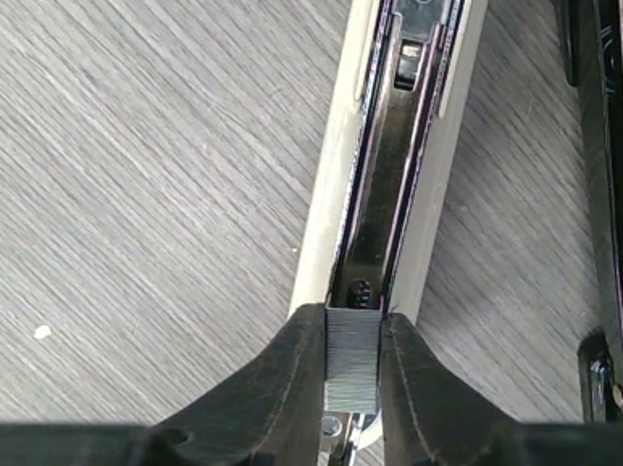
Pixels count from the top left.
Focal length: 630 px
Input: what depth is pixel <615, 113> at
Measure in metres.
Output: 0.13 metres
Input: Tell me how far into the scene pixel <196, 281> sits, measured from the camera. Measure in metres.
Output: 0.19 metres
Input: What is the depth value of pixel <250, 184>, in metres?
Output: 0.18 metres
Input: how far away is pixel <241, 268> from the camera in this shot
Measure in metres.
Output: 0.19 metres
Input: Taking 0.13 metres as the threshold, is pixel <128, 294> beyond it from the camera? (Y/N)
Output: Y
